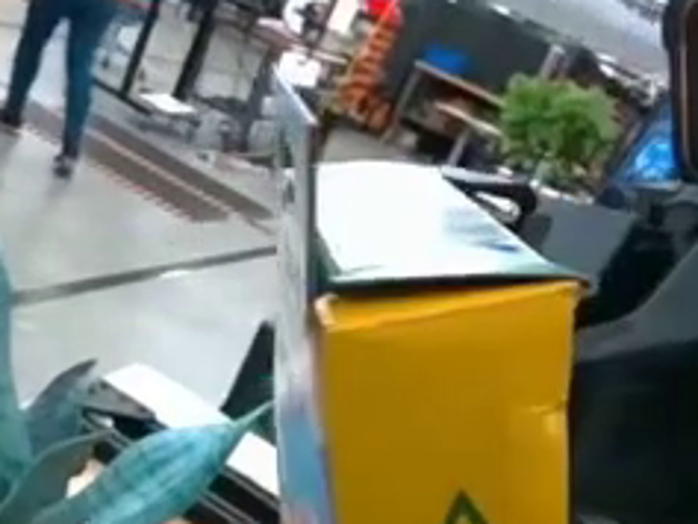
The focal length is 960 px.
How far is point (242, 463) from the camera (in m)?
0.796
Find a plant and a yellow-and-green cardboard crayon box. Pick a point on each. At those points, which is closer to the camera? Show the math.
Plant: pixel (558, 113), depth ~ 184.6 cm
Yellow-and-green cardboard crayon box: pixel (425, 322), depth ~ 8.7 cm
Compare the depths: 8.7 < 184.6
Answer: yellow-and-green cardboard crayon box
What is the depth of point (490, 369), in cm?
8.9
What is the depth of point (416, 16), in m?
5.242
